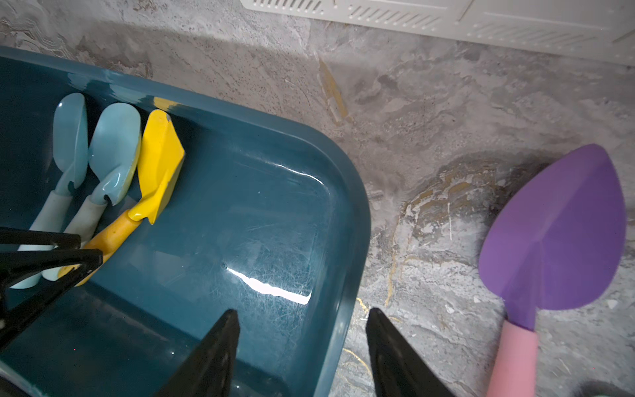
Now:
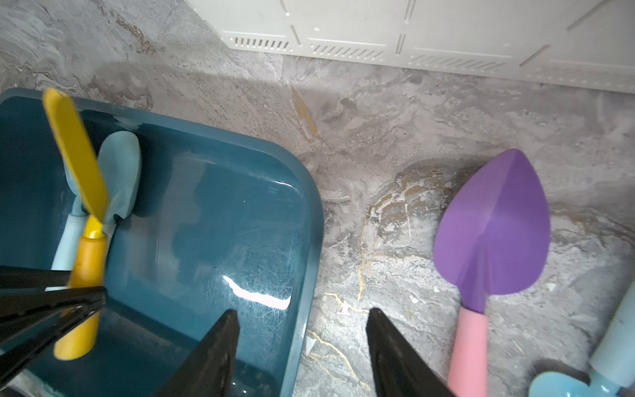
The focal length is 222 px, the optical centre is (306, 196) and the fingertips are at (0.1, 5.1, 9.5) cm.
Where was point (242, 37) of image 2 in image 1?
out of view
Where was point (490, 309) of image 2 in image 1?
[538, 325]
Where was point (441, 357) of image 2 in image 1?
[475, 372]
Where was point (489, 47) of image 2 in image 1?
[586, 15]
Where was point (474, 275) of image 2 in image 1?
[526, 288]
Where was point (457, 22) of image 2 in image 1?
out of view
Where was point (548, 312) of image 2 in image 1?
[605, 331]
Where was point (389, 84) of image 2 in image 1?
[439, 60]
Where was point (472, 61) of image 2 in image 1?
[553, 33]
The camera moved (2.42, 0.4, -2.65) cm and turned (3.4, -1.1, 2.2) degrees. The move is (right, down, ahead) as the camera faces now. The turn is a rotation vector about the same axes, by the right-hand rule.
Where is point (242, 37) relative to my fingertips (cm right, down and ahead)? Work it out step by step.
In image 1: out of view, so can't triangulate
Estimated depth ~ 20.2 cm
Right of the camera ~ -5.8 cm
Down from the camera ~ -13.5 cm
Offset = (right, down, depth) - fingertips = (-5.8, -13.5, 20.2) - (0.1, 5.1, 9.5) = (-5.9, -18.6, 10.7) cm
Would the fingertips close on that exact spot? no
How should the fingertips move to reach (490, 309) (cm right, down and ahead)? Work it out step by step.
In image 1: (538, 325)
Lens distortion: small
Corrected for the turn = (538, 325) rotated by (-3.4, 1.1, -2.2) degrees = (561, 337)
Parallax in x = 561 - 490 = 71 px
Pixels from centre = 561 - 306 = 255 px
Depth = (focal length * move right - pixels from centre * move ahead) / parallax = (222 * 2.42 - 255 * (-2.65)) / 71 = (537.24 - (-675.75)) / 71 = 1212.99 / 71 = 17.1 cm
Right of the camera ~ 14.3 cm
Down from the camera ~ 8.1 cm
Offset = (right, down, depth) - fingertips = (14.3, 8.1, 17.1) - (0.1, 5.1, 9.5) = (14.2, 3.0, 7.6) cm
Would the fingertips close on that exact spot? no
